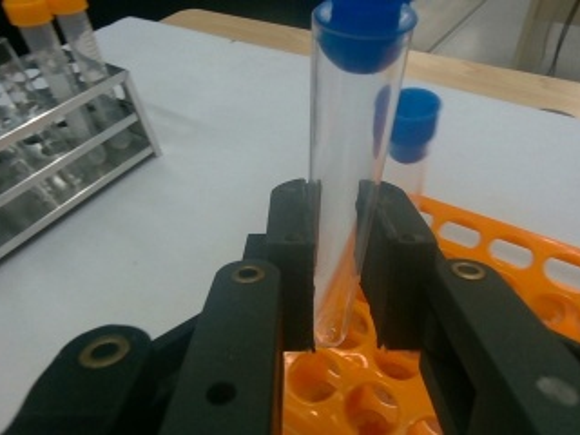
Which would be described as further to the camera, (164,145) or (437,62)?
(437,62)

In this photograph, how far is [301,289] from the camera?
74mm

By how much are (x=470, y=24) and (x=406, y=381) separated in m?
2.363

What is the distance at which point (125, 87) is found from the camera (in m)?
0.281

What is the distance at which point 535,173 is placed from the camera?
26.7cm

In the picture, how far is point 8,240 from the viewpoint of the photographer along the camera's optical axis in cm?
25.6

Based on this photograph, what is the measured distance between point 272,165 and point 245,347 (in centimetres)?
25.3

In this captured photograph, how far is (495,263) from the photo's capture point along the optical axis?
16.3 cm

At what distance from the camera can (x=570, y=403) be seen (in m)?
0.044

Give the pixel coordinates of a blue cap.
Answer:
(363, 44)

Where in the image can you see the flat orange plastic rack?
[557, 280]

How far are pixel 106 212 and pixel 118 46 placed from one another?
0.302 metres

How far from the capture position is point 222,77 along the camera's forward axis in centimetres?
40.9

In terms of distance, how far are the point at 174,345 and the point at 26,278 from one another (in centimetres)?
23.6

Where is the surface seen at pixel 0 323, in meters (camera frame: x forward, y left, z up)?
(0.230, 0.165, -0.061)

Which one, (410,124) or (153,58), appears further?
(153,58)

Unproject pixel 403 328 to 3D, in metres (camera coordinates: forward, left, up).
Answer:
(0.082, -0.024, -0.023)

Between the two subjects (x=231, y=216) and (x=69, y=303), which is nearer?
(x=69, y=303)

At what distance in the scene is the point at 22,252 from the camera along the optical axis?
266mm
